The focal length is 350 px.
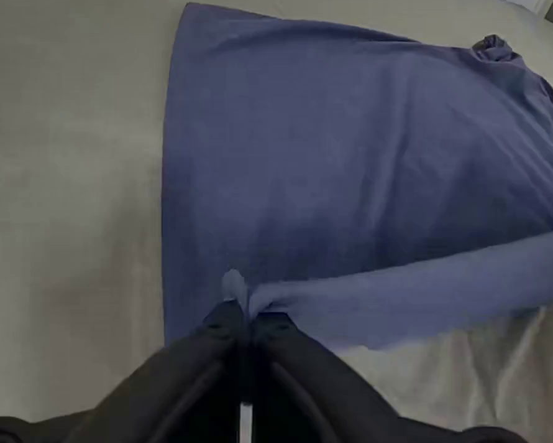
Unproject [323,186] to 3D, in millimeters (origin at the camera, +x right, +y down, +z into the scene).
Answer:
(34, -25, 256)

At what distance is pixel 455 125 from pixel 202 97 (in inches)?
10.09

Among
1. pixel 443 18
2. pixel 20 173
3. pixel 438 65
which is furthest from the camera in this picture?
pixel 443 18

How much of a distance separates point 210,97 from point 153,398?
259 mm

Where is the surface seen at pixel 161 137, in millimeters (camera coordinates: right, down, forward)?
(-88, -63, 254)

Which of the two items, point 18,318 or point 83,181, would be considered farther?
point 83,181

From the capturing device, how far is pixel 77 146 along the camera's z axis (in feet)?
0.758

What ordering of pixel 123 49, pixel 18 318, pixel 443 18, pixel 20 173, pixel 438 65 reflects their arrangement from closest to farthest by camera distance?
pixel 18 318
pixel 20 173
pixel 123 49
pixel 438 65
pixel 443 18

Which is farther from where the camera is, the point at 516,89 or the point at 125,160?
the point at 516,89

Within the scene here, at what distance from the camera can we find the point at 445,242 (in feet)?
0.858

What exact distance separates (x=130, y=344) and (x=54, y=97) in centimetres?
21.3

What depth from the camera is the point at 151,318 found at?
0.193 meters

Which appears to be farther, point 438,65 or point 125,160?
point 438,65

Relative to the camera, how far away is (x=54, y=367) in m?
0.163

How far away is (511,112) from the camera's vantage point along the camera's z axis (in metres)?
0.386

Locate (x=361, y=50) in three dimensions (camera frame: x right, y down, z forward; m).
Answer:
(0.101, -0.193, 0.365)

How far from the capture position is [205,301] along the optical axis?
0.206 m

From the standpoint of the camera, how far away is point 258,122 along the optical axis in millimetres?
275

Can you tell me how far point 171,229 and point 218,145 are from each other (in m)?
0.075

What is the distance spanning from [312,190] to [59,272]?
178 millimetres

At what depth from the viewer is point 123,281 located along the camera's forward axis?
0.649 feet

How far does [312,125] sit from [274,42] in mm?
127

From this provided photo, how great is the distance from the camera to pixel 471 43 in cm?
52.6
